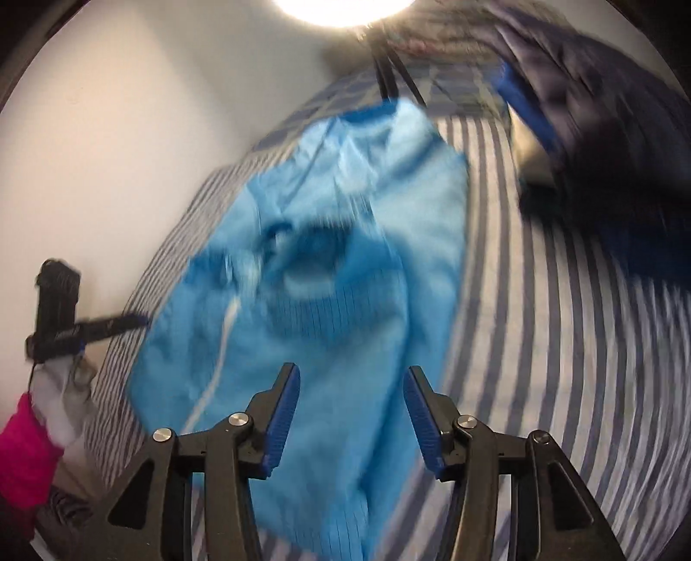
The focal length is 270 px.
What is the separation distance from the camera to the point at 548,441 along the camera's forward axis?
5.8cm

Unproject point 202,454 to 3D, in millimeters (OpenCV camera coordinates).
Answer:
(-43, 48, 61)

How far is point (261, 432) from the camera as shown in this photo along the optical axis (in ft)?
0.23

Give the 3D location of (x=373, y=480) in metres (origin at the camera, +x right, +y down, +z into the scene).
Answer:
(0.017, 0.116, 0.137)

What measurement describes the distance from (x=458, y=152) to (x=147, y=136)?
2.043 feet

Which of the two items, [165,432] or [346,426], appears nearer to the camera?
[165,432]

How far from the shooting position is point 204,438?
0.07 meters

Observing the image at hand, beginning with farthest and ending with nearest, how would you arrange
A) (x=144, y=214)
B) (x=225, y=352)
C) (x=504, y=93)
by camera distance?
1. (x=144, y=214)
2. (x=225, y=352)
3. (x=504, y=93)

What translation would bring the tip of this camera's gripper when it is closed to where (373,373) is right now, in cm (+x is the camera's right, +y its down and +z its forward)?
(1.6, 1.4, 3.7)

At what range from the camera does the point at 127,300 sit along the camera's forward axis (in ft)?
1.38

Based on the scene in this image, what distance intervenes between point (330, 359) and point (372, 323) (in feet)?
0.13

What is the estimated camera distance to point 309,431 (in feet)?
0.53

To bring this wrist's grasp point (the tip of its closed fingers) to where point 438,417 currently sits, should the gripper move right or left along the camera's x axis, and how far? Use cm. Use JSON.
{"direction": "right", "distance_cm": 2.9}

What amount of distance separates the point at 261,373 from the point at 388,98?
19.83 inches

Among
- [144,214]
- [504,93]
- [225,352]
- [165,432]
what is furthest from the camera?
[144,214]

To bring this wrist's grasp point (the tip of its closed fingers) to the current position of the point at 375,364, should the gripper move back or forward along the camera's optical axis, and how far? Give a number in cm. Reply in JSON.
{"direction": "forward", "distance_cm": 3.9}

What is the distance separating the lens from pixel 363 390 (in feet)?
0.53

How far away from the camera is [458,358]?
171 mm

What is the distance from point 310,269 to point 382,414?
0.459ft

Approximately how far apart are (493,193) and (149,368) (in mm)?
446

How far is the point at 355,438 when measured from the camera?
0.15 meters

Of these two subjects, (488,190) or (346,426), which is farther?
(488,190)

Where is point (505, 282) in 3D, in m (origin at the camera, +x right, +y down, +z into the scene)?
(0.126, -0.009, 0.186)

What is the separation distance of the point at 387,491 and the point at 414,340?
10.2 cm

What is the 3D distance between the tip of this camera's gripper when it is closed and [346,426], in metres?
0.05

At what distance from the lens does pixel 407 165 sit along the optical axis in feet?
0.90

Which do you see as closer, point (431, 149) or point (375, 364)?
point (375, 364)
